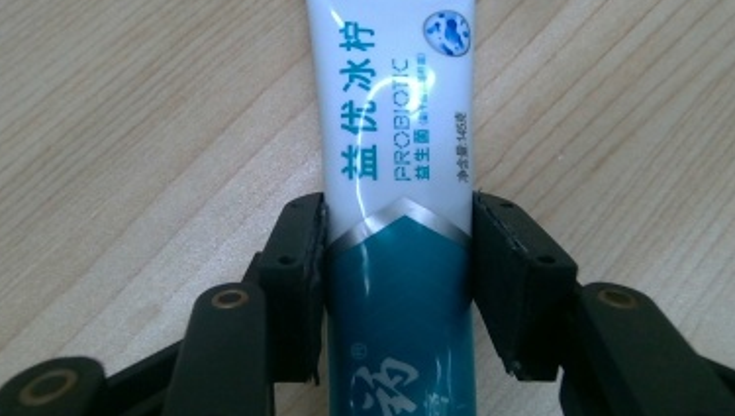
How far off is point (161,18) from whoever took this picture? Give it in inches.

4 inches

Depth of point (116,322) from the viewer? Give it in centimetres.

11 centimetres

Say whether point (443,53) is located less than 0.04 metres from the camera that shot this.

no

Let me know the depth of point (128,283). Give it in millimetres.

109 millimetres

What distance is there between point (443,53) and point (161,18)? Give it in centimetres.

8 centimetres

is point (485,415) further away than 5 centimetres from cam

yes

